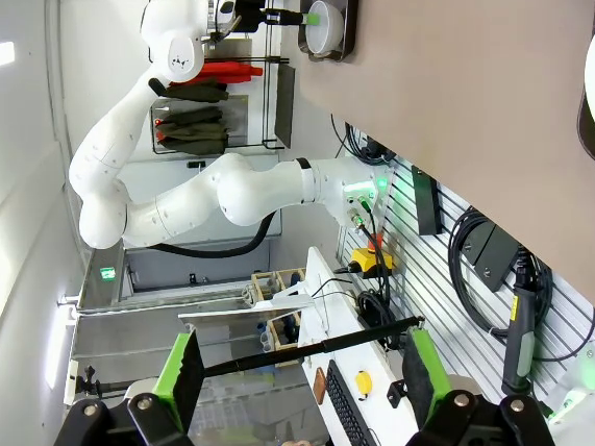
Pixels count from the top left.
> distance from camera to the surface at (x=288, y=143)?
The surface at (x=288, y=143) sits about 429.6 cm away.
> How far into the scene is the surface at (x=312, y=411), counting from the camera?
308.2 cm.
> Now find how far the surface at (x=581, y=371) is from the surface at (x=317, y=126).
Somewhere around 324.3 cm.
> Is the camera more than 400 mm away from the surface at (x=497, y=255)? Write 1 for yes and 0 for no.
1
